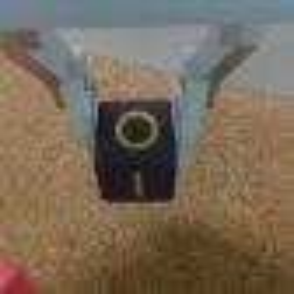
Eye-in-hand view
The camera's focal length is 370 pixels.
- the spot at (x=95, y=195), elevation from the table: 0.0 cm
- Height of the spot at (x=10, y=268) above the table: 3.6 cm
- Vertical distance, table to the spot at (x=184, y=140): 9.2 cm
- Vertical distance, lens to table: 21.2 cm
